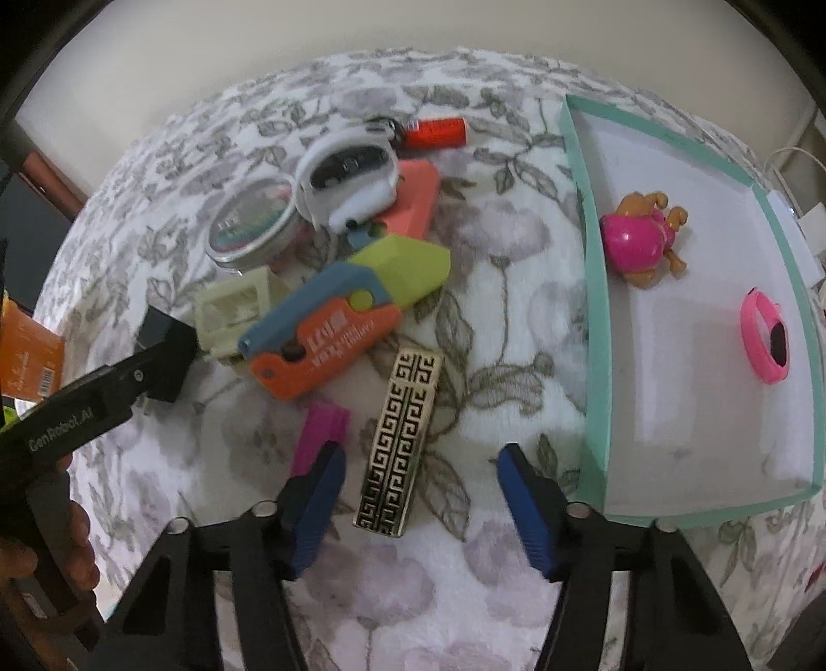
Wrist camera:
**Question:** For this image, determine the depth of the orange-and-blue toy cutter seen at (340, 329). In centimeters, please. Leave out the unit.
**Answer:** 13.4

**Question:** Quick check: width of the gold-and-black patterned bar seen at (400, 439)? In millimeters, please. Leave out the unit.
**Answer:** 20

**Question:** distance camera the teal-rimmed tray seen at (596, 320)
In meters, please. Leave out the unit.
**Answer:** 0.129

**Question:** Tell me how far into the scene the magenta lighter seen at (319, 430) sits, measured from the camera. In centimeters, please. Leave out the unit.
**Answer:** 13.5

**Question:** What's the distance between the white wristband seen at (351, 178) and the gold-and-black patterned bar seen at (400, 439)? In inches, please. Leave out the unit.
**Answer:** 5.0

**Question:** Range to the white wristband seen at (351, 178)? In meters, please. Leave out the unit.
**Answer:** 0.138

